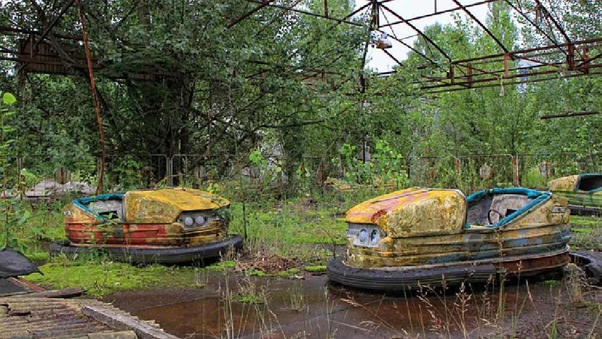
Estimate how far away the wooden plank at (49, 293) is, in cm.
319.3
